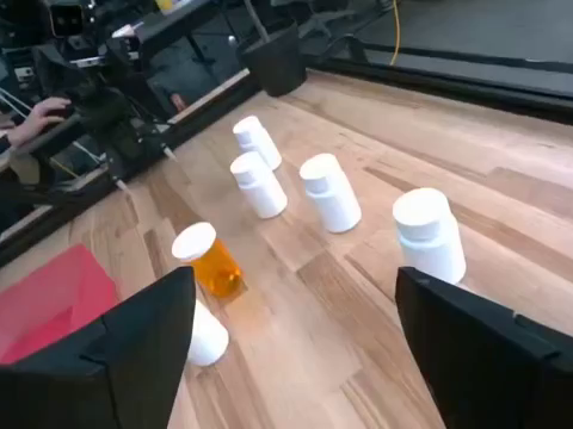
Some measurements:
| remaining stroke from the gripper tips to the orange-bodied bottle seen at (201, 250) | 22.0 centimeters. |
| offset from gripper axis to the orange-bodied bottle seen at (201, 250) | Left 6.8 centimeters; down 9.7 centimeters. |
